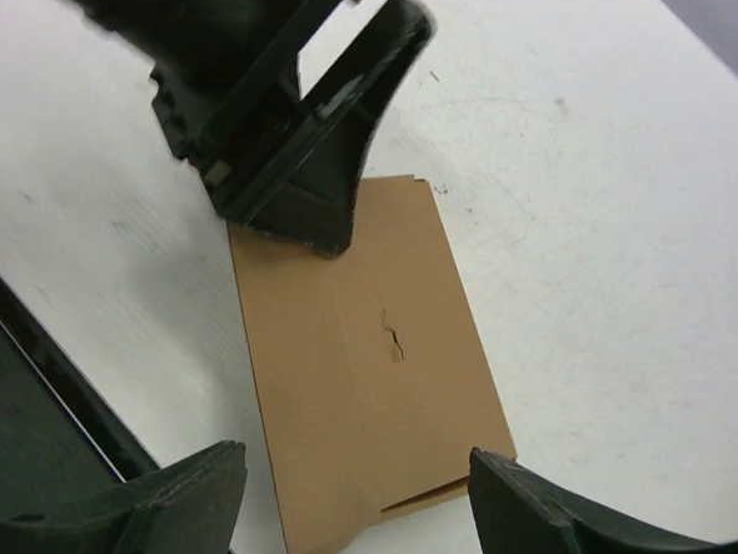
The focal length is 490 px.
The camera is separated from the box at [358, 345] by 0.247 meters.
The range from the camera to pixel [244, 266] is 0.235 meters.
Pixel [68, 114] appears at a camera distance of 0.311 meters.
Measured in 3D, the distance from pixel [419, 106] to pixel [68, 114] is 0.251 meters.
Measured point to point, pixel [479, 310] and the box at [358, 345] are 0.130 meters apart.
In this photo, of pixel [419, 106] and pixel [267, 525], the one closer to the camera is pixel [267, 525].
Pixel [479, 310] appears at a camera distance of 0.347 meters.
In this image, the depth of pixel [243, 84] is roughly 0.161 meters.
